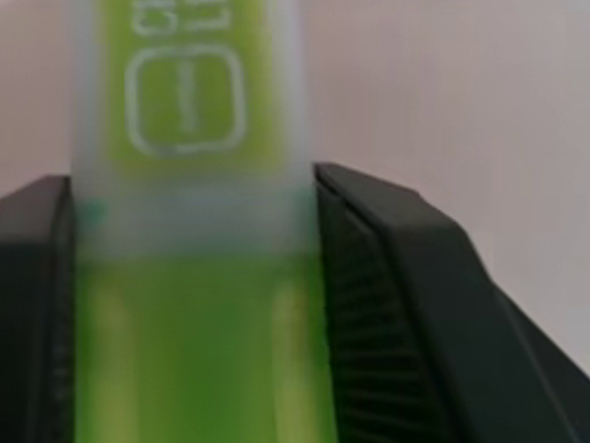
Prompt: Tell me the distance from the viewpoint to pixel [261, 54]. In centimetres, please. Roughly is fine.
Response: 9 centimetres

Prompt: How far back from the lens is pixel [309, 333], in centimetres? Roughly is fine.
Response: 9 centimetres

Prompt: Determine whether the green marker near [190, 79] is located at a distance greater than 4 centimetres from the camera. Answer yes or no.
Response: yes

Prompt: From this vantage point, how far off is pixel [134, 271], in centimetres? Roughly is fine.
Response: 9 centimetres

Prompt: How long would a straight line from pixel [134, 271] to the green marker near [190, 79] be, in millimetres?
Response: 20 millimetres

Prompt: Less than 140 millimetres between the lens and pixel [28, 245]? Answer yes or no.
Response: yes

